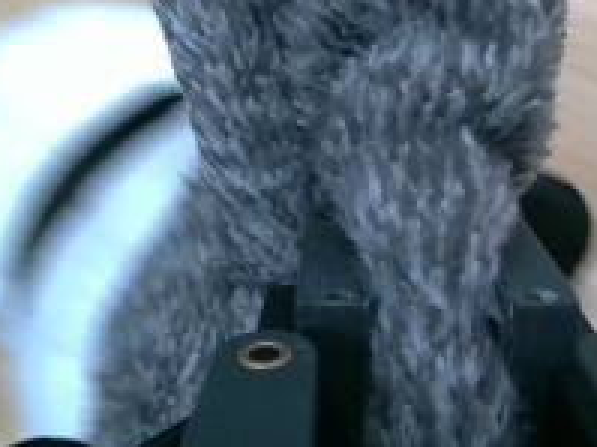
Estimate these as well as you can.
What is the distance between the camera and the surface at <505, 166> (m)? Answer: Approx. 0.084 metres
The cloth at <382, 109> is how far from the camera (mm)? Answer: Approx. 83 millimetres
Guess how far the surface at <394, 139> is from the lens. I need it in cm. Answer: Approx. 8.2 centimetres
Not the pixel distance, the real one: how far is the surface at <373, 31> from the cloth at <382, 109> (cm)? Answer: Approx. 1.2 centimetres
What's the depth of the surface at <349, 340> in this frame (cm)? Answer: Approx. 7.6 centimetres
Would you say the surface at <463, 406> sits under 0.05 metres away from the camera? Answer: No
